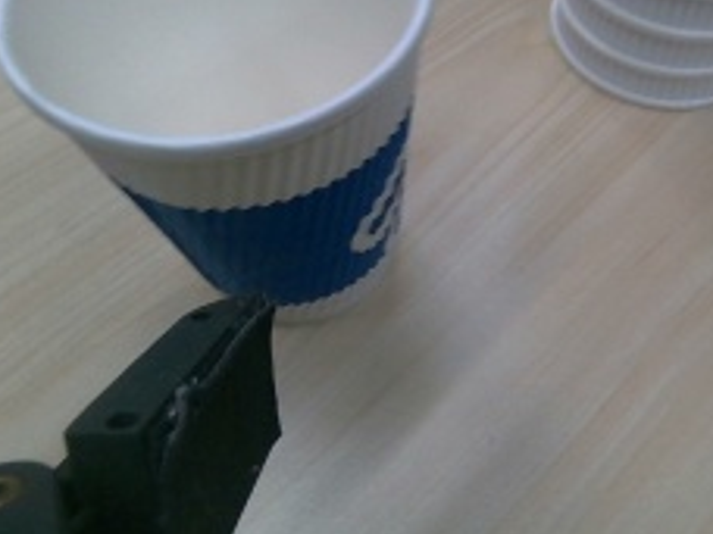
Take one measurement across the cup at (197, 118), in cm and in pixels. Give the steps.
Physical span ≈ 6.5 cm
Opposite edges: (42, 118), (411, 118)
Span in the image = 411 - 42 = 369 px
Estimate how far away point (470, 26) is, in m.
0.25
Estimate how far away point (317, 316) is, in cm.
18.7
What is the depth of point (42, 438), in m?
0.17
